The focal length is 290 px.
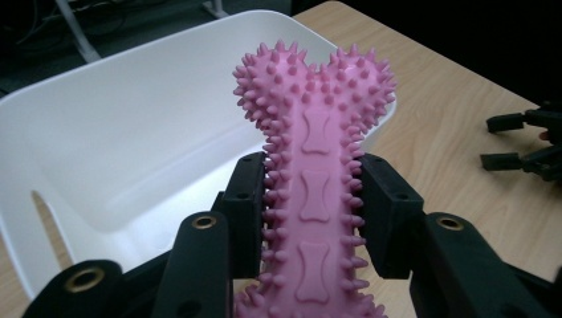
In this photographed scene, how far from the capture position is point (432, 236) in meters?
0.065

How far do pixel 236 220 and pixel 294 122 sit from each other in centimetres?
3.7

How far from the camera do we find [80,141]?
0.247m

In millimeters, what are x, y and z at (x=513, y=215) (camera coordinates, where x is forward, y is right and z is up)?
(339, 276, -66)

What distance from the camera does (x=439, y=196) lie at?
1.134 ft

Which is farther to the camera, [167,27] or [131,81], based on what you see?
[167,27]

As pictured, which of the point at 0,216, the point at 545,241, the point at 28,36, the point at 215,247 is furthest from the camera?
the point at 28,36

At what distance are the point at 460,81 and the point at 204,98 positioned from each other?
0.425 meters

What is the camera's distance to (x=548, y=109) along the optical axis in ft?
1.209

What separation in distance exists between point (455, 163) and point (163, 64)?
0.368 meters

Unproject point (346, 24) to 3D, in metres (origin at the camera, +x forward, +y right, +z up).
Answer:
(0.558, 0.127, 0.263)

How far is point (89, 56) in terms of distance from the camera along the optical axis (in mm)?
1361

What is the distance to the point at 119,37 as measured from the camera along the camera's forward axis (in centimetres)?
153.0

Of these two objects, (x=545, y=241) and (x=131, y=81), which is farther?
(x=545, y=241)

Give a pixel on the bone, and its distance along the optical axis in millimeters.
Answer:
(317,164), 88 millimeters

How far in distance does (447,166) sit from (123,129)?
382mm

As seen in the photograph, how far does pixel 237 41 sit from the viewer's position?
295 mm

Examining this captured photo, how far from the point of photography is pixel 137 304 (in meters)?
0.061
